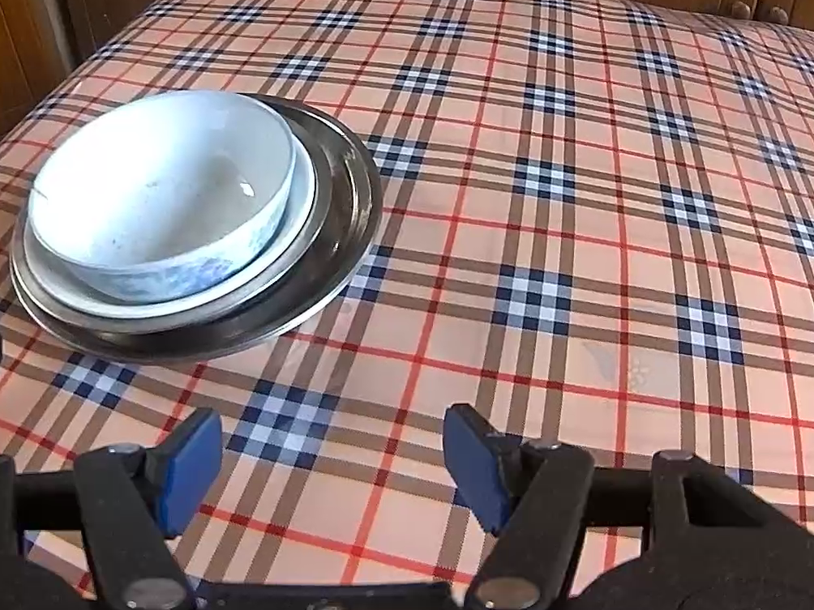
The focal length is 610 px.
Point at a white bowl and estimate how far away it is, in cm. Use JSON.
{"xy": [167, 194], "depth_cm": 32.6}
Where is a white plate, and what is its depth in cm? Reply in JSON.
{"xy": [54, 278], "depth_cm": 26.0}
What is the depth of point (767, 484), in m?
0.211
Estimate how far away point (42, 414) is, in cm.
26.7
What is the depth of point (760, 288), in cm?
28.7
